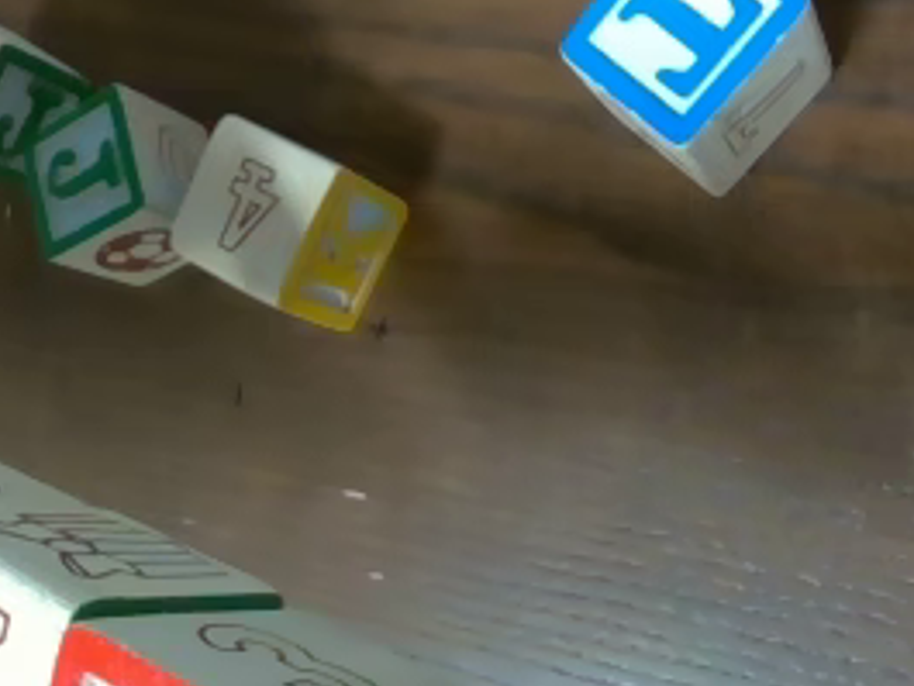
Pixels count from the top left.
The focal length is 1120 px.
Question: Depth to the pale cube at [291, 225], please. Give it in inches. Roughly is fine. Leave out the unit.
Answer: 8

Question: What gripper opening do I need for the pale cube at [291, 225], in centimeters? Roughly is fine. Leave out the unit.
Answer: 3

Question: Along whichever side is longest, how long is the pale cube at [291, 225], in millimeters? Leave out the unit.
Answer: 41

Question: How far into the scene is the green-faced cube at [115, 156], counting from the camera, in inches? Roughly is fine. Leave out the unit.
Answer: 9

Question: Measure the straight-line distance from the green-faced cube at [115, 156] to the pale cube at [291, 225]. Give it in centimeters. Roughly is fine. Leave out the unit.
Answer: 5

